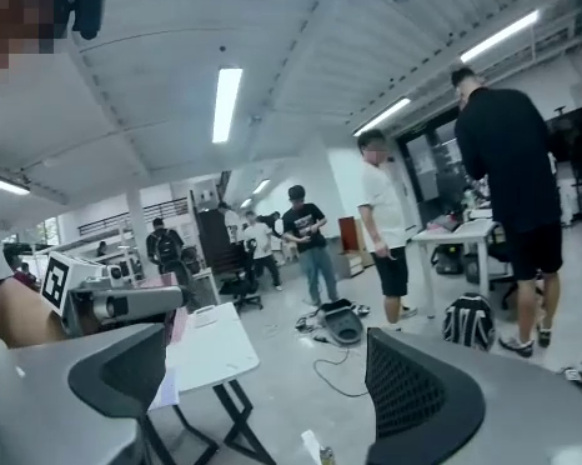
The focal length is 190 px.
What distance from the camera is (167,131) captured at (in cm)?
218.1

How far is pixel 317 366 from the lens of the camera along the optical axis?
51.05 inches

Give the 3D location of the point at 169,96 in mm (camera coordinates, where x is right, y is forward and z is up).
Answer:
(-1318, 1600, 1564)

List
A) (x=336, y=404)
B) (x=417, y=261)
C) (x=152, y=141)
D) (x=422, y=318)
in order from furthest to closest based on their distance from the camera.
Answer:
(x=417, y=261)
(x=152, y=141)
(x=422, y=318)
(x=336, y=404)

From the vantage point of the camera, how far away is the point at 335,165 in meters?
3.537

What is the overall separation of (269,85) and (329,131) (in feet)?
6.130

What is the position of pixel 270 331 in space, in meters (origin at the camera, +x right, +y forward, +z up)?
(-0.214, 2.002, -1.142)

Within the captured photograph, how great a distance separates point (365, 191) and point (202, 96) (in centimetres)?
211.4

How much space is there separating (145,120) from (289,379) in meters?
3.180

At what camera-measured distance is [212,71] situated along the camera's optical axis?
5.023 feet

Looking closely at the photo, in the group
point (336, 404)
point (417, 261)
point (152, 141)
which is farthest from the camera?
point (417, 261)

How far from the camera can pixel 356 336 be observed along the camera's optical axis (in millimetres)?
1509

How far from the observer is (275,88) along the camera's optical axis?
2.074 meters

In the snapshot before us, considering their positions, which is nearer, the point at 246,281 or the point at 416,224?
the point at 246,281

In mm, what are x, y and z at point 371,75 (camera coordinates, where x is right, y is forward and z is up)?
(1225, 2218, 2236)

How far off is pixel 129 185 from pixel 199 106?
2.235 metres

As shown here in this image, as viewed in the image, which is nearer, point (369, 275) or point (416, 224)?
point (369, 275)

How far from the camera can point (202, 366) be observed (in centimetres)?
48.1

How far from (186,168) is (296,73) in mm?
2703

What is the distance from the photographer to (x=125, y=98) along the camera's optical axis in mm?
1292

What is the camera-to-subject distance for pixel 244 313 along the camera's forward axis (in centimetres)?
270.9

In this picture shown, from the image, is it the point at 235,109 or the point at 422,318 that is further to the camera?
the point at 235,109

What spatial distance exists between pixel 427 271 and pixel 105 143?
4.028 meters
